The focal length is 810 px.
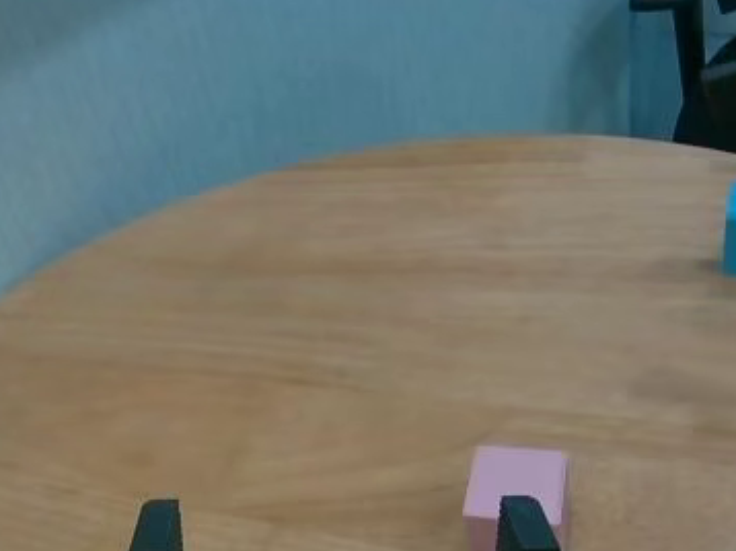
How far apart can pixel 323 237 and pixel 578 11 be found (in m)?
0.830

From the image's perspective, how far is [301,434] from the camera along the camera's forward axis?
13.53 inches

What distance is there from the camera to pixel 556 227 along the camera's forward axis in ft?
1.413

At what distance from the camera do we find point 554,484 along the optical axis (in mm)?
263

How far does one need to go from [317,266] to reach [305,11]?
0.324 metres

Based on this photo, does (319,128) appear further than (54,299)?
Yes

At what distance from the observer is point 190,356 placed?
15.86 inches

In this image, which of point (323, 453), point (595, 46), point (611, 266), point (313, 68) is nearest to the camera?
point (323, 453)

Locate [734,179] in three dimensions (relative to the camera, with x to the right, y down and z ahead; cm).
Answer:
(18.6, -4.8, 43.3)

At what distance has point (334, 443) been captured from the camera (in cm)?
33.7

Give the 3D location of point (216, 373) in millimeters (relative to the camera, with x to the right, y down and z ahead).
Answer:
(-74, 48, 388)

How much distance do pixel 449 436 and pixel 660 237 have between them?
158 mm

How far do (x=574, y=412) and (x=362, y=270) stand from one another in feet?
0.486

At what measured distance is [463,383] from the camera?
352 mm

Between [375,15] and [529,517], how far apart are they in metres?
0.670

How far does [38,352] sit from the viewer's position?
1.421ft

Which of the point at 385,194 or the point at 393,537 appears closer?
the point at 393,537

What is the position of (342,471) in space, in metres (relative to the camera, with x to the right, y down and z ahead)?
(-0.011, 0.079, 0.323)

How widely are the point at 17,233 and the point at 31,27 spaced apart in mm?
128

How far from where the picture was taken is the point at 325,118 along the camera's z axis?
73.8 cm

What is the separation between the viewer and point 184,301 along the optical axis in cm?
44.5

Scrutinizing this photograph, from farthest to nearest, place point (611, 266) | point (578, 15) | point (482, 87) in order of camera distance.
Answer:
point (578, 15) > point (482, 87) > point (611, 266)

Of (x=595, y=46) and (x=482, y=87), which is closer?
(x=482, y=87)
